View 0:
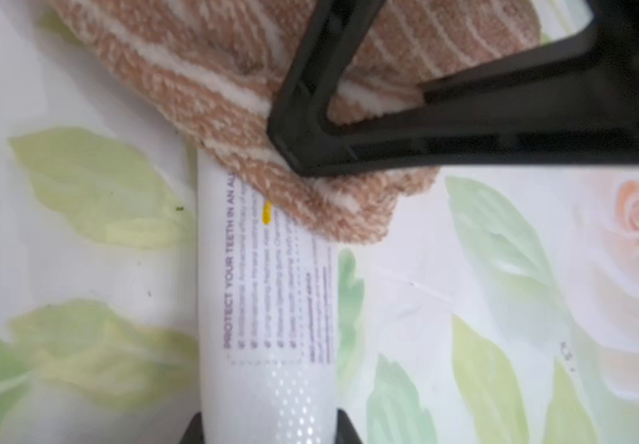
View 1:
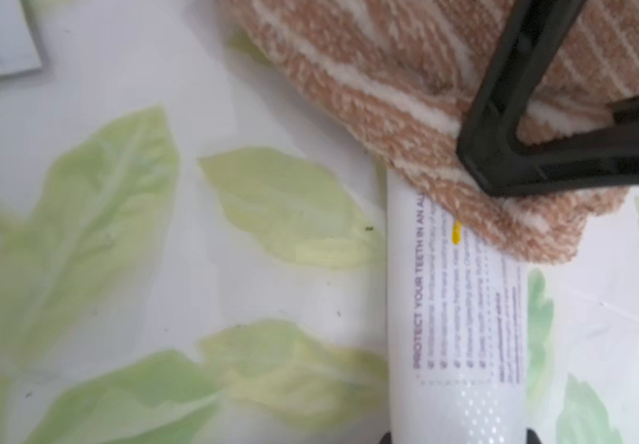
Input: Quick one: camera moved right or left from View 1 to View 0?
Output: right
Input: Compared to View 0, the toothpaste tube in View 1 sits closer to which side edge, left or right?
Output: right
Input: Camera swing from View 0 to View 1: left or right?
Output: left
